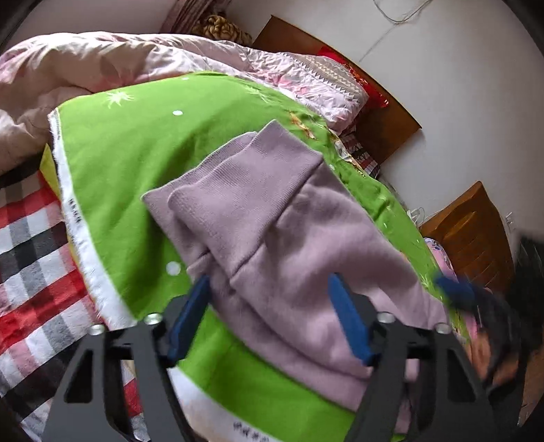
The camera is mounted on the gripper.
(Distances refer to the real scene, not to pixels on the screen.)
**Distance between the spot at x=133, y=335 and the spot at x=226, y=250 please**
Approx. 0.079 metres.

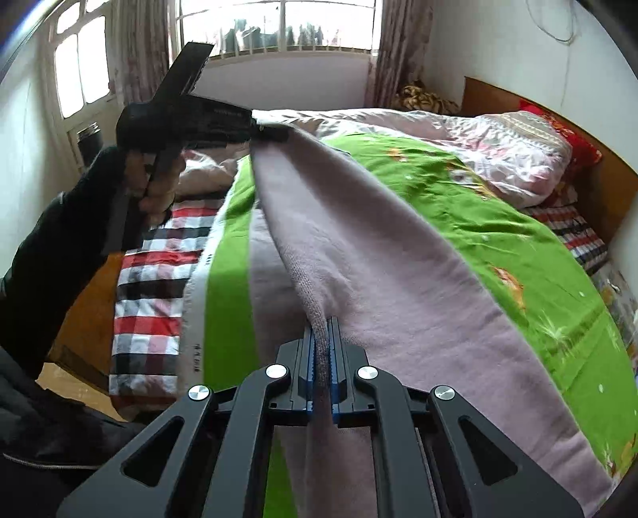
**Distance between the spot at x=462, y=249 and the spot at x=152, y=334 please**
Approx. 0.483 metres.

